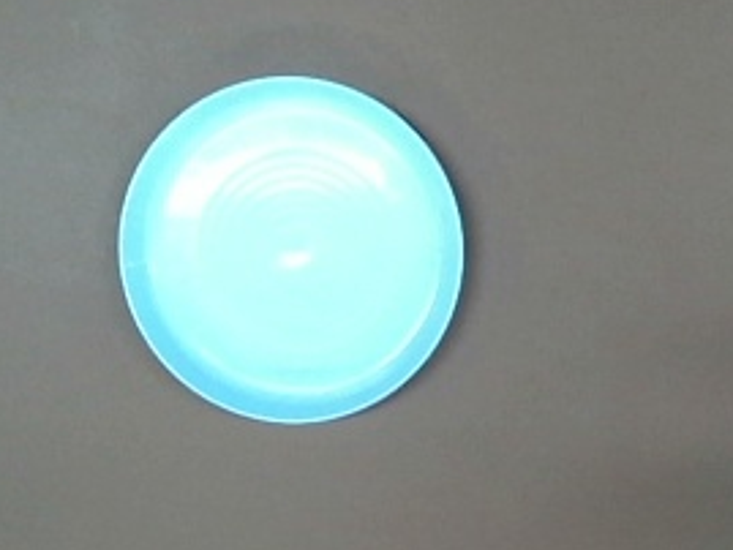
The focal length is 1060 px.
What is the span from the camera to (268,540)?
0.608m

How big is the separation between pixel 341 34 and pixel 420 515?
0.270 m

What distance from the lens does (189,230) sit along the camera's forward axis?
59.8 centimetres

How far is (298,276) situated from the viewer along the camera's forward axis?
593mm

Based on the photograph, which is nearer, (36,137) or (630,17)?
(630,17)

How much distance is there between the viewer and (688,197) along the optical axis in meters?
0.568

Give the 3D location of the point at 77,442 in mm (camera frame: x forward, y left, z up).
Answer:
(621, 162, -96)

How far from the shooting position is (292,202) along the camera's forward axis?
0.591 m

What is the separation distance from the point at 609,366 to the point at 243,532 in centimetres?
22.9

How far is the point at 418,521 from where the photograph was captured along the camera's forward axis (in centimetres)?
59.5

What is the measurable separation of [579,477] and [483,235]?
0.147 meters

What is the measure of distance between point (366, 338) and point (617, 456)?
6.11 inches

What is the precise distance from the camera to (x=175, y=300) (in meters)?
0.602

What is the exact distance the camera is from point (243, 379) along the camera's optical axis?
599mm

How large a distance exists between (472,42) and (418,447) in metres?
0.226

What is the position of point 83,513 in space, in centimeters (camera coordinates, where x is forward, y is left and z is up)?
(62.2, 16.0, -13.7)

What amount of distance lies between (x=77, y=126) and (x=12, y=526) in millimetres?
231

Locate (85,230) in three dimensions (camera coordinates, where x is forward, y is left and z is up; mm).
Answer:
(614, 153, 23)

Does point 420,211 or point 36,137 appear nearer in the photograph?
point 420,211

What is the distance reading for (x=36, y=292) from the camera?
0.620m
